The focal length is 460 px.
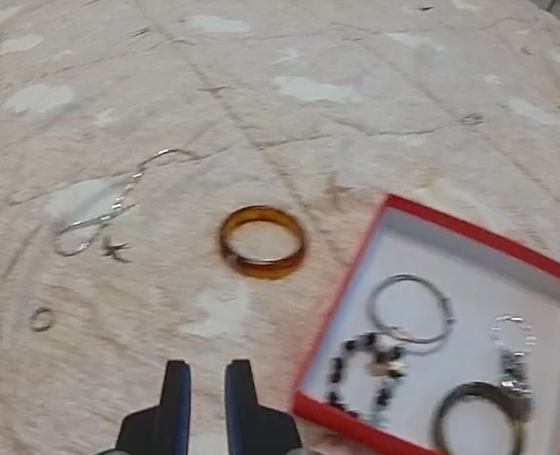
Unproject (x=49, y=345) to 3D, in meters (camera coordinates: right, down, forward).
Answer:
(-0.169, 0.087, 0.299)

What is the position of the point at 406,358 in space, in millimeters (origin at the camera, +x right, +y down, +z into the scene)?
(96, 95, 323)

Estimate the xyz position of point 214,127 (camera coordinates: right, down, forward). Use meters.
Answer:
(-0.073, -0.114, 0.507)

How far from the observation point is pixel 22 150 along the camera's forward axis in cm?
45.8

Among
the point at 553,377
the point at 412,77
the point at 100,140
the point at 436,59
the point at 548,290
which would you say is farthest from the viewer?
the point at 436,59

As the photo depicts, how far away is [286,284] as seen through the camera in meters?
0.36

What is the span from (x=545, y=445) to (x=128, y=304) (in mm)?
340

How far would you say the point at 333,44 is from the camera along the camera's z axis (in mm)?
723

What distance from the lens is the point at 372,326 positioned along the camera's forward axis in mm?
340

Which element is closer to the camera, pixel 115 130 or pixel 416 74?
pixel 115 130

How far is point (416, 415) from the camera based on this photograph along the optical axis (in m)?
0.29

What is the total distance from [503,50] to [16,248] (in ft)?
3.03

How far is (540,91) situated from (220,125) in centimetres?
58.6

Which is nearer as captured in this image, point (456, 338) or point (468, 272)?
point (456, 338)

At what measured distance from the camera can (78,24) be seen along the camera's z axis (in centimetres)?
74.1

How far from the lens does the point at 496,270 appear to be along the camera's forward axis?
385 mm

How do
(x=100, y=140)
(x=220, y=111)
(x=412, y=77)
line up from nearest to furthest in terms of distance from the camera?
1. (x=100, y=140)
2. (x=220, y=111)
3. (x=412, y=77)

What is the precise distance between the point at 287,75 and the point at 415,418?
0.48 metres

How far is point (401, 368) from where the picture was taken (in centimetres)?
31.5

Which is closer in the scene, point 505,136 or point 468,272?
point 468,272

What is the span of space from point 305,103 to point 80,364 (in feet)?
1.35

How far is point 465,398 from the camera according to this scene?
0.989 feet

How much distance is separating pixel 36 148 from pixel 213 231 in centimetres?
24.7
